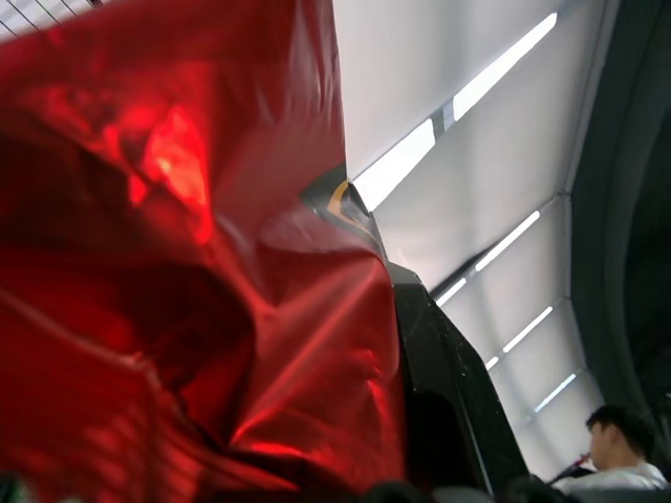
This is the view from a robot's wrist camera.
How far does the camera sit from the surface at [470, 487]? about 63 millimetres
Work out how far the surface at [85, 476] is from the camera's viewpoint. about 48 millimetres
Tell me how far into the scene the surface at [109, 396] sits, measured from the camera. about 56 millimetres
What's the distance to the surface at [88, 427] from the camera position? about 51 millimetres
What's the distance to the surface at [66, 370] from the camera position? about 57 millimetres
